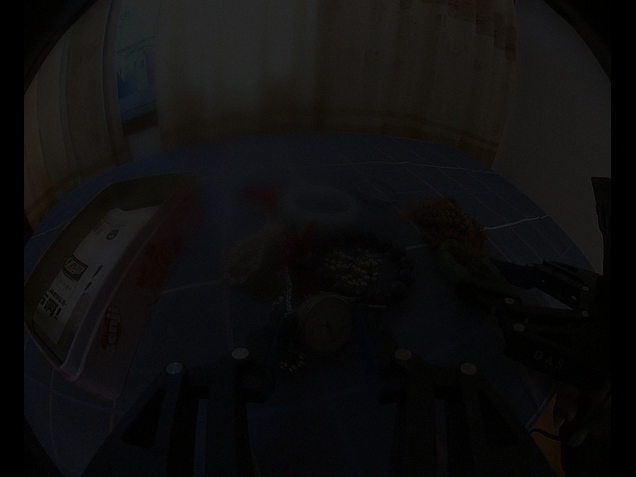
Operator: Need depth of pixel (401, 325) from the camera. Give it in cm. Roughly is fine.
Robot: 13 centimetres
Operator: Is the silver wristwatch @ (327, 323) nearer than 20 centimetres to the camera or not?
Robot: yes
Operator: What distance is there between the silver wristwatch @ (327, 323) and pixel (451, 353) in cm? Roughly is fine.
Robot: 8 centimetres
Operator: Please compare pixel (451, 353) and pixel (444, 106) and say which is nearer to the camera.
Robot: pixel (451, 353)
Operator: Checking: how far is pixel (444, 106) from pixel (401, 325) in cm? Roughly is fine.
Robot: 119 centimetres
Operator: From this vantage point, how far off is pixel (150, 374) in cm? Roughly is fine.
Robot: 9 centimetres
